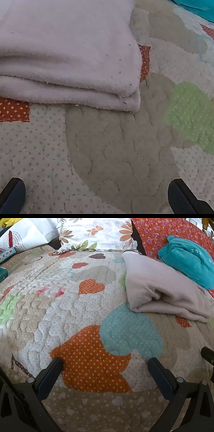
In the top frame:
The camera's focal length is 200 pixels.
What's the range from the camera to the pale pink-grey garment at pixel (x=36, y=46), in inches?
approx. 6 inches
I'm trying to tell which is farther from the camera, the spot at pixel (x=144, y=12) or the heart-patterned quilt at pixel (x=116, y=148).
the spot at pixel (x=144, y=12)
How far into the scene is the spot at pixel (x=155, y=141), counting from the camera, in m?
approx. 0.15 metres
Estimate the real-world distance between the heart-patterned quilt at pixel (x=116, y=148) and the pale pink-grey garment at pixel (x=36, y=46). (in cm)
approx. 10 centimetres
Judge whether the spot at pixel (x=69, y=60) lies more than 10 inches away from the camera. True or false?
false
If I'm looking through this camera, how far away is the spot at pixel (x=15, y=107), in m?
approx. 0.14 metres
